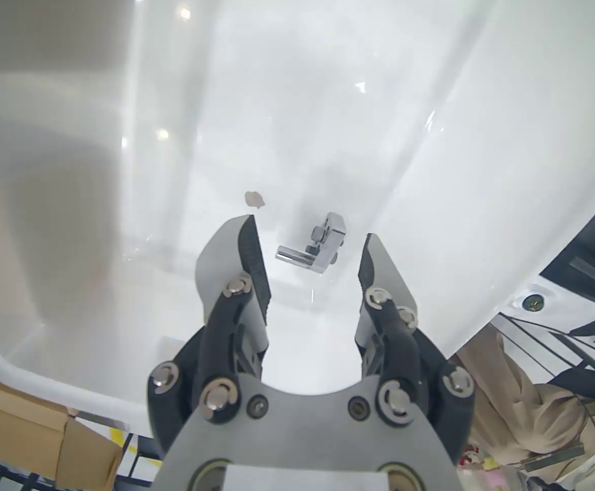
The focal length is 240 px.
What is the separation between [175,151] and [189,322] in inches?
5.90

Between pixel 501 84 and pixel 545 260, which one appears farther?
pixel 545 260

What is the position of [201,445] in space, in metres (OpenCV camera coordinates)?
(-0.023, 0.047, 0.055)

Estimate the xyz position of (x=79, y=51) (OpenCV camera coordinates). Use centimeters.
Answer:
(-11.6, -10.2, 11.3)

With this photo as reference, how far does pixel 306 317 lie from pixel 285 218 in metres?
0.098

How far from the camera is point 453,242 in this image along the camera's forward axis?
178 mm

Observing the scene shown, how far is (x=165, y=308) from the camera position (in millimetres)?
209

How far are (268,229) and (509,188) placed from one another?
0.544ft

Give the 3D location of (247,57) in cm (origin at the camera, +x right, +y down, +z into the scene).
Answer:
(-2.6, -9.7, 11.9)

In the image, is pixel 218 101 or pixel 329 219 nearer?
pixel 218 101

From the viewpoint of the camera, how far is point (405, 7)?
4.26 inches

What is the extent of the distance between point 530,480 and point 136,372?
98.2 cm

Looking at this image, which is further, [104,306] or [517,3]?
[104,306]

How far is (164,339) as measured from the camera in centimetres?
23.0

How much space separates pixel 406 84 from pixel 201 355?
0.159 metres

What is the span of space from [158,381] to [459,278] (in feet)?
0.701

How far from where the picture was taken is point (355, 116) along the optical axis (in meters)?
0.135

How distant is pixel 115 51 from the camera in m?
0.115

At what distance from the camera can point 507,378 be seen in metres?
0.640

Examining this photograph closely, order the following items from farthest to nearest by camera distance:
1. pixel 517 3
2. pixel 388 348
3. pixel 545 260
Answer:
pixel 545 260, pixel 517 3, pixel 388 348

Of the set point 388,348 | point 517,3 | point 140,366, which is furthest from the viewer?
point 140,366

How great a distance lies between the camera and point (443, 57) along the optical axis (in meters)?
0.119

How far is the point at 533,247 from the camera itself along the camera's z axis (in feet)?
0.586
